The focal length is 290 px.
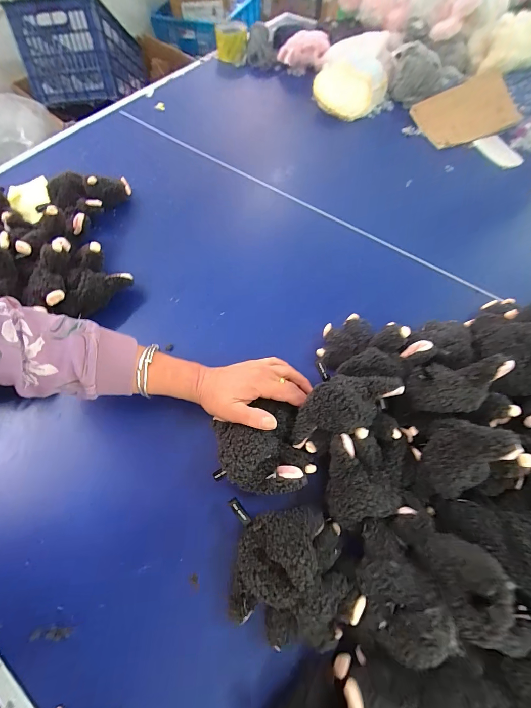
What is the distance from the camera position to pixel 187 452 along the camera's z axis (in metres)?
0.374

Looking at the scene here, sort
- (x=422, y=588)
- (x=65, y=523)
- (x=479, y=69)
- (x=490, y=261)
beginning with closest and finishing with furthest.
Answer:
1. (x=422, y=588)
2. (x=65, y=523)
3. (x=490, y=261)
4. (x=479, y=69)

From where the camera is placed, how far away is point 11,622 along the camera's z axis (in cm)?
29.8

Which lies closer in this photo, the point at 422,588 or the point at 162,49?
the point at 422,588

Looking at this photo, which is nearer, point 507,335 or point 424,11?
point 507,335

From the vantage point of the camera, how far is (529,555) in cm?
26.9

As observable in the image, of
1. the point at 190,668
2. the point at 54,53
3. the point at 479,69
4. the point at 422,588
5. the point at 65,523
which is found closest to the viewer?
the point at 422,588

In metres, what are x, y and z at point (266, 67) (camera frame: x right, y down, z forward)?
(0.002, -0.806, 0.809)

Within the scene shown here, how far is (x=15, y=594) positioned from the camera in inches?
12.13

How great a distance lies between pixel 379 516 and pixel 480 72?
3.346 ft

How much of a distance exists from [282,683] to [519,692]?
20.4 cm

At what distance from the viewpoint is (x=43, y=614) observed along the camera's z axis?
11.85 inches

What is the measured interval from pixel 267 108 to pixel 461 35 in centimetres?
50.1

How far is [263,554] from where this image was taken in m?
0.289

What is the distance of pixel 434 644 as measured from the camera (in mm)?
238

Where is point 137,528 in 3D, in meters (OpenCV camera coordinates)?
(-0.153, 0.208, 0.344)

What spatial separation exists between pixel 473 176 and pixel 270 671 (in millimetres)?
872

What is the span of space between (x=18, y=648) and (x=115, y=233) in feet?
1.905

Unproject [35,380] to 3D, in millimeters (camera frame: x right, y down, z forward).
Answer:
(-249, 28, 311)

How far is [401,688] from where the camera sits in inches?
9.57

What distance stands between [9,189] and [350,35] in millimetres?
929

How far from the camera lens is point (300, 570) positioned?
26.5 centimetres

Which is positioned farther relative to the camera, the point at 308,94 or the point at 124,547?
the point at 308,94
